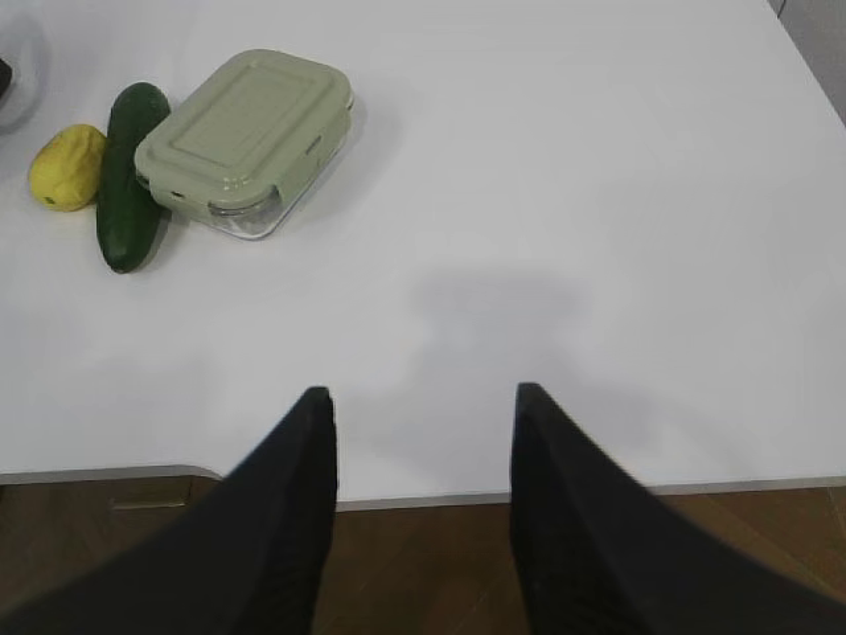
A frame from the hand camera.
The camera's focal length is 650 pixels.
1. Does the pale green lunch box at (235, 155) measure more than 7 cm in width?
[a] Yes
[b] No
[a] Yes
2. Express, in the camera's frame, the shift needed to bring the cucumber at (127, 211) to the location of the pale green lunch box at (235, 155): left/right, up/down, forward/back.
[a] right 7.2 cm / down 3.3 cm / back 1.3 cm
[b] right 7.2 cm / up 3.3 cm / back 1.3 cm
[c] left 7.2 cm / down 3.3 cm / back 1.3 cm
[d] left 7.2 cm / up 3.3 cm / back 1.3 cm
[b] right 7.2 cm / up 3.3 cm / back 1.3 cm
